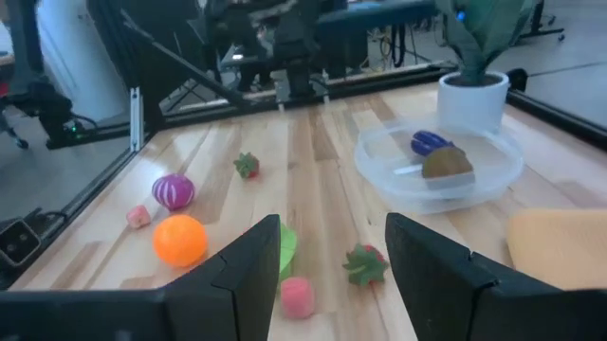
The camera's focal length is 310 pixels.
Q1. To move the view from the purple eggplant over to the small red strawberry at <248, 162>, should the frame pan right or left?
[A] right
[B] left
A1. B

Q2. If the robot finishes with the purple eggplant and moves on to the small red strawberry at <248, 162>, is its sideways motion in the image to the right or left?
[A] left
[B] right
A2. A

